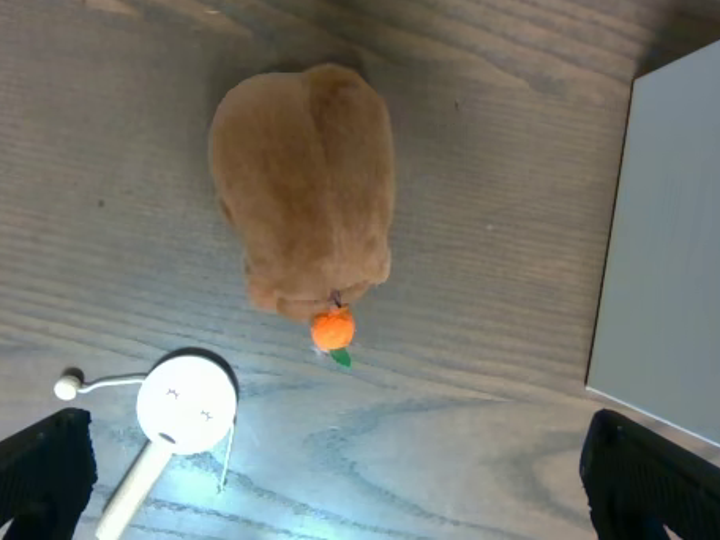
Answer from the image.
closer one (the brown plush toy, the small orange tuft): The brown plush toy
